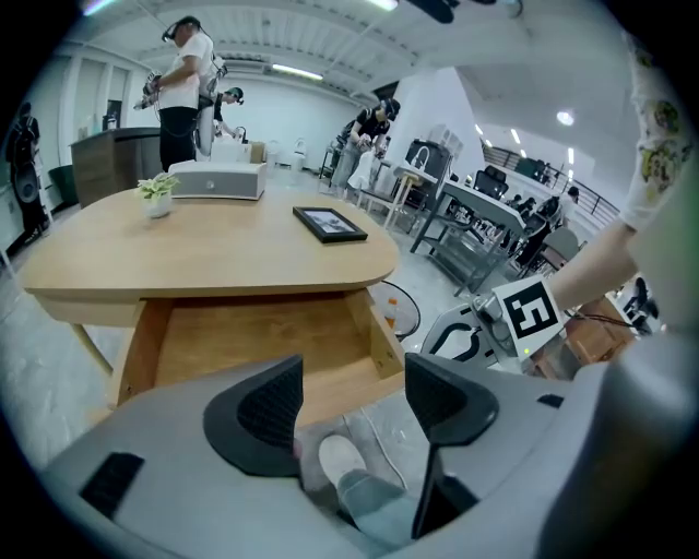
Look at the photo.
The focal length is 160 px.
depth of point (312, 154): 171 inches
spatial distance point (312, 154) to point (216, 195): 216 inches
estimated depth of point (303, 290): 8 inches
